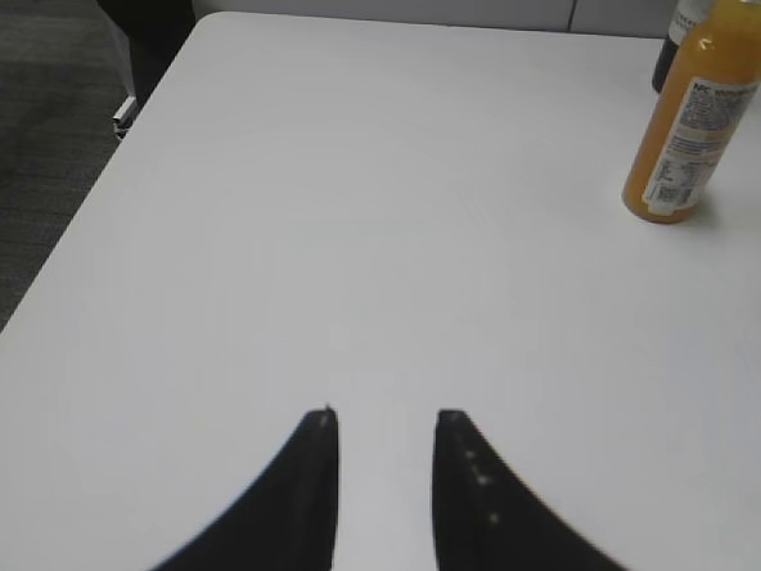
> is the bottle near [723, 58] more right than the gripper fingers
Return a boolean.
True
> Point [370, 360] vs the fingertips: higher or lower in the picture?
Point [370, 360] is higher in the picture.
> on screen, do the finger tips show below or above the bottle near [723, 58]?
The finger tips appear below the bottle near [723, 58] in the frame.
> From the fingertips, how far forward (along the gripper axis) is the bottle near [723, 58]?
I'd say 310 mm.
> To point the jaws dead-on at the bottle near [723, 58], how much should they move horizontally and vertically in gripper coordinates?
The gripper should go 207 mm to the right and 69 mm up.
